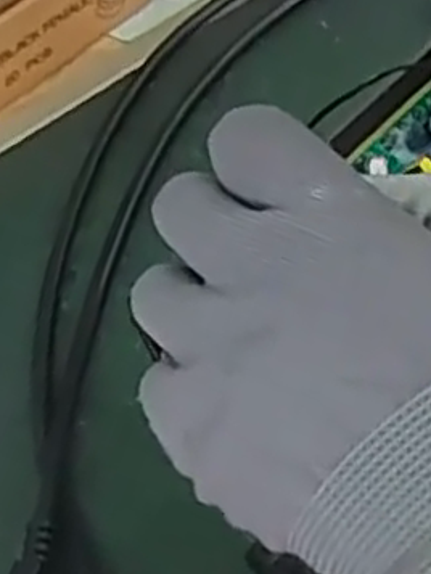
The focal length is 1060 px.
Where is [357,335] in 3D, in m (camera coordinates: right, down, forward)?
(0.031, 0.010, 0.233)

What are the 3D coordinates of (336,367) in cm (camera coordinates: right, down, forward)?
(2.6, 1.7, 23.1)

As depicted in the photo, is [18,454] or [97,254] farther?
[97,254]

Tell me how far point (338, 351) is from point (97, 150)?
1.274 feet

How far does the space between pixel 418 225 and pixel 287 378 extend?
0.166 ft

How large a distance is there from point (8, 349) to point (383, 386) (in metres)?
0.33

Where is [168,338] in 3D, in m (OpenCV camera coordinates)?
(-0.012, 0.013, 0.266)

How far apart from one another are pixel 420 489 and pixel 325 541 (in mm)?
27

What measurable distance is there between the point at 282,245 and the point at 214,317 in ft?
0.08

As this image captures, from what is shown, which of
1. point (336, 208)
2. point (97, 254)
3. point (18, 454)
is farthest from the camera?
point (97, 254)

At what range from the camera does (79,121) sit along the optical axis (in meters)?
0.62

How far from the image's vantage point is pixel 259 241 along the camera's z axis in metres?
0.24

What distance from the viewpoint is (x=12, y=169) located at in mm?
599

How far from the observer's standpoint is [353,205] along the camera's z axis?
0.24 m

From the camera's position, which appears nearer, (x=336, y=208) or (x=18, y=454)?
(x=336, y=208)

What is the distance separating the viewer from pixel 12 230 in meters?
0.57

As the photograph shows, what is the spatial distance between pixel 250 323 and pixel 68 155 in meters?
0.38

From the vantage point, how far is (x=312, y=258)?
239mm

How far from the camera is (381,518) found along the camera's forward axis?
0.23 meters

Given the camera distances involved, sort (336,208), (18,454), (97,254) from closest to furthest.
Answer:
(336,208)
(18,454)
(97,254)

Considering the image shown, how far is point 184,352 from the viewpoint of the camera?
258 mm

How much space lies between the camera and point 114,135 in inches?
23.89
